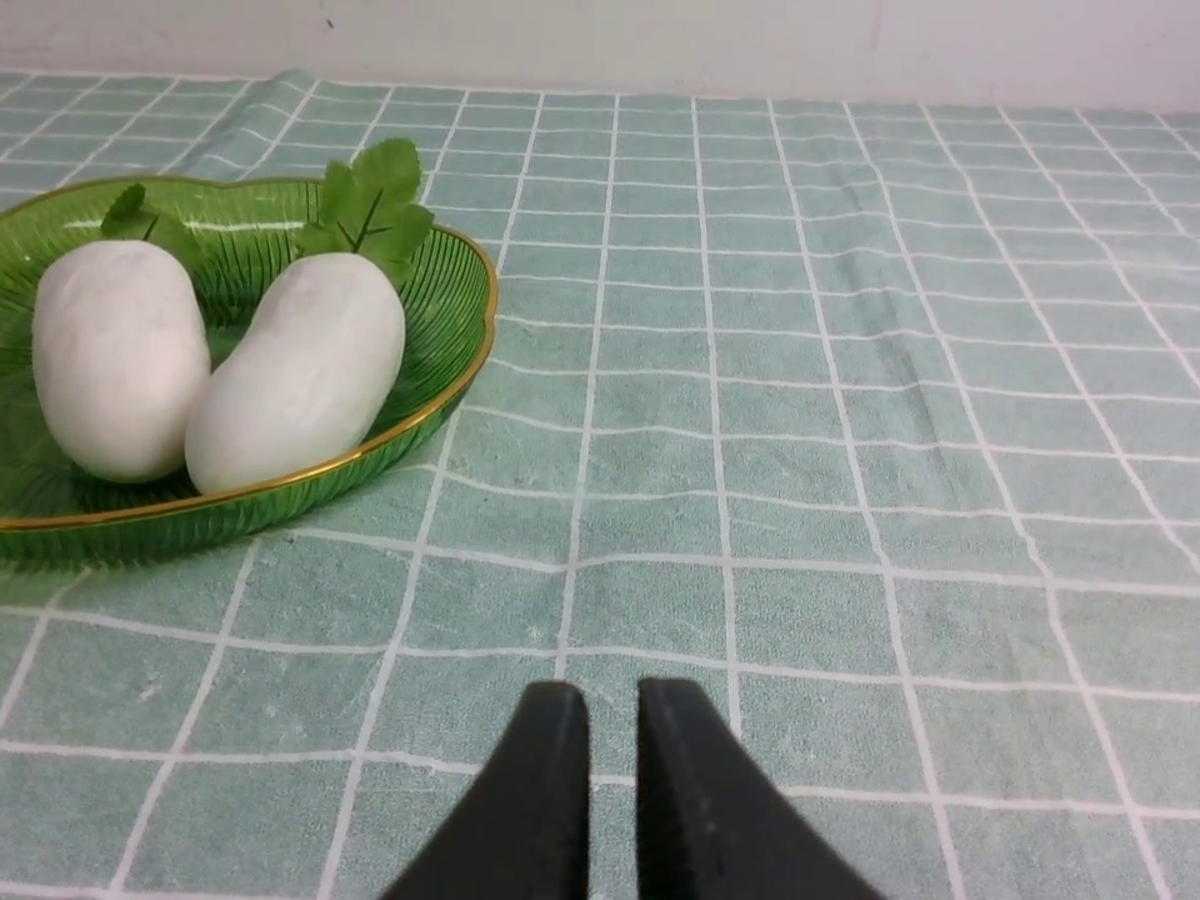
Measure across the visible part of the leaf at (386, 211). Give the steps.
Actual size: about 4.6 cm
Edges: (323, 184), (429, 229)
Apparent size = sqrt((429 - 323)^2 + (229 - 184)^2) = 115 px
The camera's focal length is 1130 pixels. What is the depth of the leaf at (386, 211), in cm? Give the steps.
Distance from the camera = focal length * actual size / apparent size = 1130 * 4.6 / 115 = 45.2 cm
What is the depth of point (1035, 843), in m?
0.270
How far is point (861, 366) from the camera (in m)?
0.458
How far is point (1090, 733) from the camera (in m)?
0.298
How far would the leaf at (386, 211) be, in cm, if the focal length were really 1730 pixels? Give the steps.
Distance from the camera = focal length * actual size / apparent size = 1730 * 4.6 / 115 = 69.2 cm
